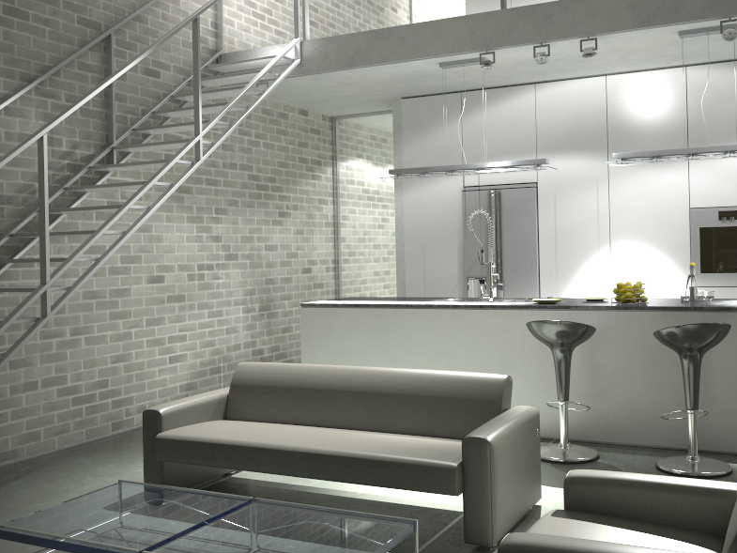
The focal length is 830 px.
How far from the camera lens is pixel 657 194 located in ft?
24.5

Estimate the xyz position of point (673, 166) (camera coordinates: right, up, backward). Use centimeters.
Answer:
(273, 98, -741)

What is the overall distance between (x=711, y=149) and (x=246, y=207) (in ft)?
14.1

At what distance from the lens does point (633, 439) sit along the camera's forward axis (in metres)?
5.81

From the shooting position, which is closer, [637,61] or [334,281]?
[637,61]

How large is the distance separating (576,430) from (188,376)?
3.42m

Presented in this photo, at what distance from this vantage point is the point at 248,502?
3902 mm

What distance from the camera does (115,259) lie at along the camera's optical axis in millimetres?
6646

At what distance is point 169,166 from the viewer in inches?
230

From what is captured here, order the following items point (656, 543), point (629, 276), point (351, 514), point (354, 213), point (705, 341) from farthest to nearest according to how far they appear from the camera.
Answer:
point (354, 213)
point (629, 276)
point (705, 341)
point (351, 514)
point (656, 543)

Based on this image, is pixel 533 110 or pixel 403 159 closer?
pixel 533 110

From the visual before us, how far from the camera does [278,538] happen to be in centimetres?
337

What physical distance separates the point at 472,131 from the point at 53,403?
4.62 metres

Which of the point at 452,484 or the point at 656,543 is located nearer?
the point at 656,543

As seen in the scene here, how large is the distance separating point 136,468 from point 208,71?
381cm

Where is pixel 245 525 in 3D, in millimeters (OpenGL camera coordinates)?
(-517, -1045, -3545)

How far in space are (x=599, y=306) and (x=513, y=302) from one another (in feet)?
2.47

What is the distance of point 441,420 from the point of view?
4580 millimetres

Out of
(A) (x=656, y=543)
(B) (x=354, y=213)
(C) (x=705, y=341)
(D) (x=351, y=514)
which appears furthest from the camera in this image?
(B) (x=354, y=213)

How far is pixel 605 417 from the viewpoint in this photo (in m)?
5.90

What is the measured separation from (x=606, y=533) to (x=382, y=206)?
6836 millimetres

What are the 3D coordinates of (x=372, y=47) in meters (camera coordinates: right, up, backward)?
(0.03, 1.96, -7.07)

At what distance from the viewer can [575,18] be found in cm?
627
